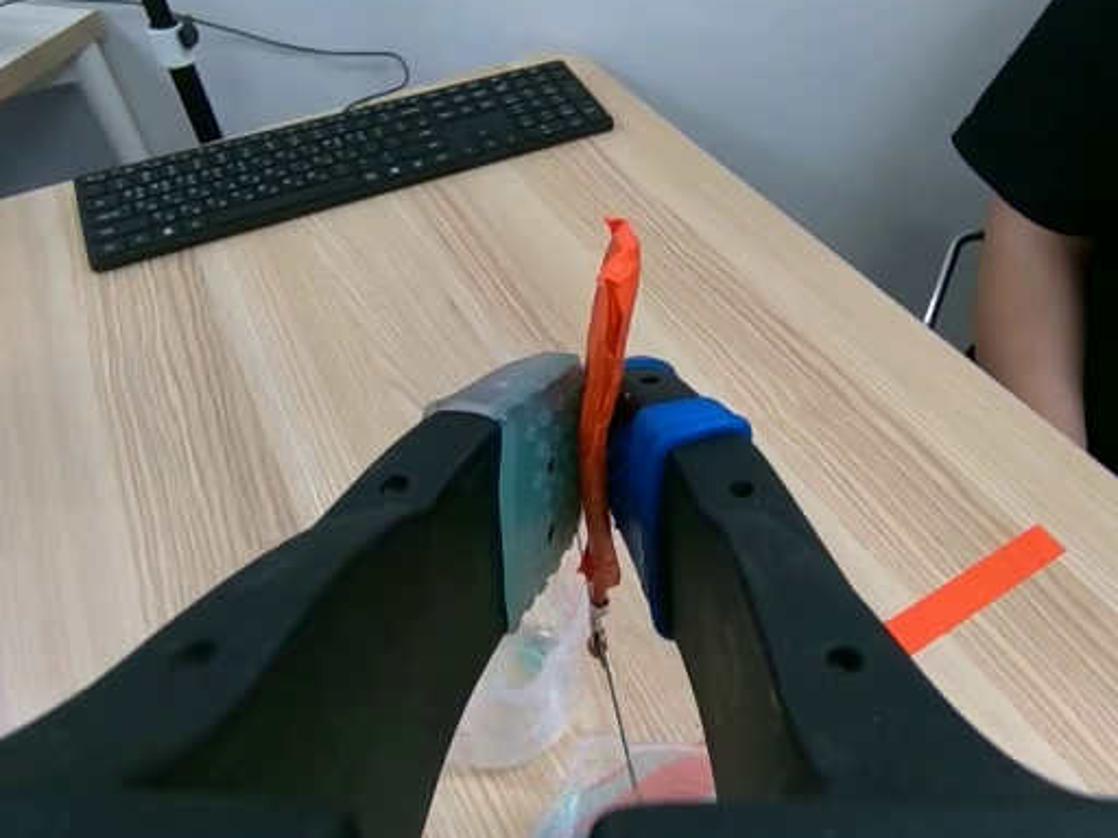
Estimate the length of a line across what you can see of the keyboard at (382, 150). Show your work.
Actual size ≈ 41.2 cm
Edge pixels: (82, 226), (593, 98)
Size in pixels = sqrt((593 - 82)^2 + (226 - 98)^2) = 527 px
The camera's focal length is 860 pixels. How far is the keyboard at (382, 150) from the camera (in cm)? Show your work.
Depth = focal length * actual size / size in pixels = 860 * 41.2 / 527 = 67.2 cm
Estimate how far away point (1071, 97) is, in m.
0.578
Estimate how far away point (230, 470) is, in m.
0.486
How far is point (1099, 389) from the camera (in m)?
0.640
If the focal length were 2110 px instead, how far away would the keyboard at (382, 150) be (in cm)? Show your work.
Depth = focal length * actual size / size in pixels = 2110 * 41.2 / 527 = 165.0 cm
